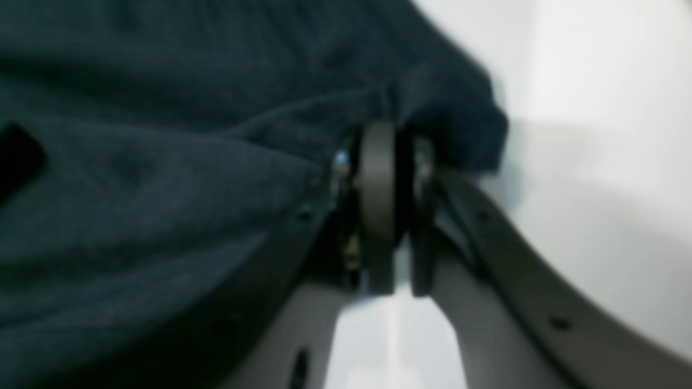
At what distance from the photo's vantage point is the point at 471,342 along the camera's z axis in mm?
79

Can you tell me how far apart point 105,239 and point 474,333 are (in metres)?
0.12

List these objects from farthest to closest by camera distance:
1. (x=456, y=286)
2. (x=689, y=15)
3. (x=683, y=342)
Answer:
(x=689, y=15) → (x=683, y=342) → (x=456, y=286)

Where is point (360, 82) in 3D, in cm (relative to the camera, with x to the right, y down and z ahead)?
(0.6, -3.9, 14.2)

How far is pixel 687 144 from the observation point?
0.13m

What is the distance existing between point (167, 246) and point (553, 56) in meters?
0.15

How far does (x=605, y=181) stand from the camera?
0.13m

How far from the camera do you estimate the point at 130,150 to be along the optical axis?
0.488 ft

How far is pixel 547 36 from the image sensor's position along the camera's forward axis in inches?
5.82

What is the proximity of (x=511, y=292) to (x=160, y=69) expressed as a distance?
14.5 centimetres

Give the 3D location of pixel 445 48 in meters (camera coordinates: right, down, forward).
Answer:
(0.036, -0.052, 0.140)

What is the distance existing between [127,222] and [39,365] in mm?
49

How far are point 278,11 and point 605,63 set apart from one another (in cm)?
12.5

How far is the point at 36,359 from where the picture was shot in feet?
0.45

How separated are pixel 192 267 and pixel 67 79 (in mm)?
88

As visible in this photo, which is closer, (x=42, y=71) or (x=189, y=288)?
(x=189, y=288)

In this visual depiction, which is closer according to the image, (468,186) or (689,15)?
(468,186)

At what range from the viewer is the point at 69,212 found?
0.15m

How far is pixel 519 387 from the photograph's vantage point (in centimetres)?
5.8

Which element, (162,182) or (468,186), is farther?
(162,182)

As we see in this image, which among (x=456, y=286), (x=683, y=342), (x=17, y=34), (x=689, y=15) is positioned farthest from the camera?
(x=17, y=34)

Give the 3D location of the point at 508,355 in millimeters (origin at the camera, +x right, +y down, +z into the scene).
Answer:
(26, 25, 61)

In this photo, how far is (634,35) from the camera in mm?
142
